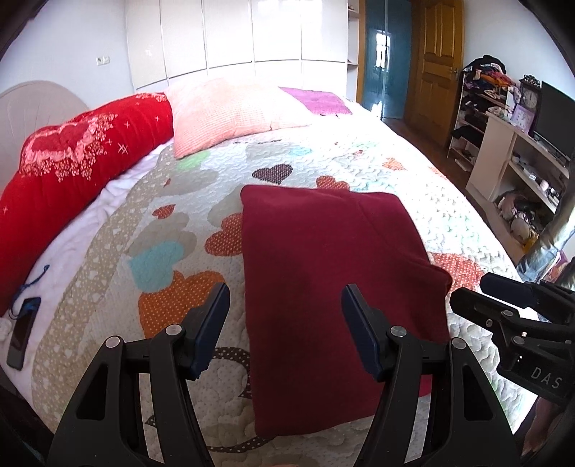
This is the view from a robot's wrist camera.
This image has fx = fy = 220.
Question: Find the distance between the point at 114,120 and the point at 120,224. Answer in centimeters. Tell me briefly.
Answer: I'd say 36 centimeters.

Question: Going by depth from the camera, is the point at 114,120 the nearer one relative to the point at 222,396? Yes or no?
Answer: No

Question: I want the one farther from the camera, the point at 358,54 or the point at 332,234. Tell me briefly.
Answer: The point at 358,54.

